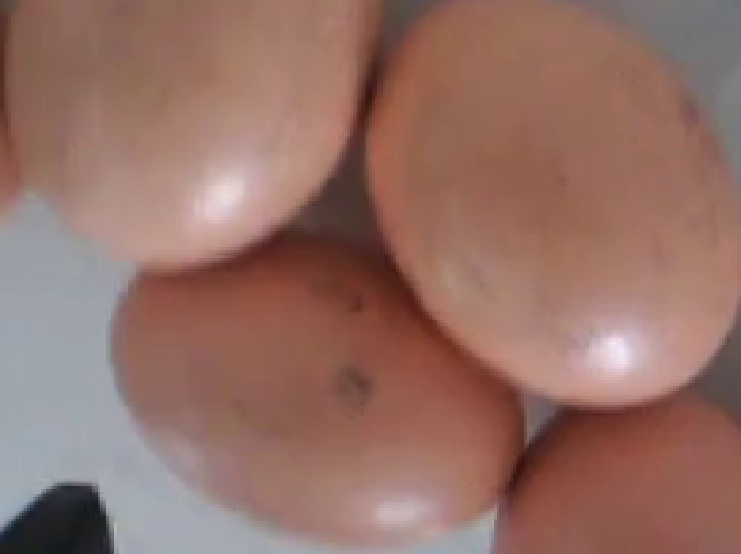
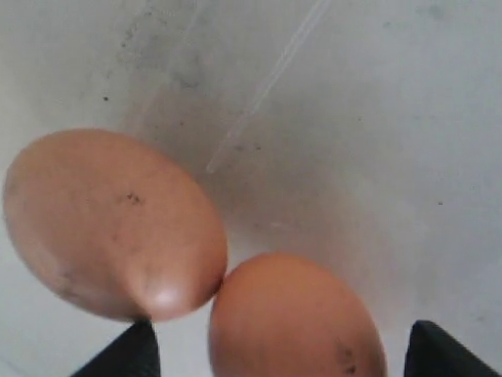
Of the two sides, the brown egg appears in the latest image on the left.
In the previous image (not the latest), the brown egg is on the right.
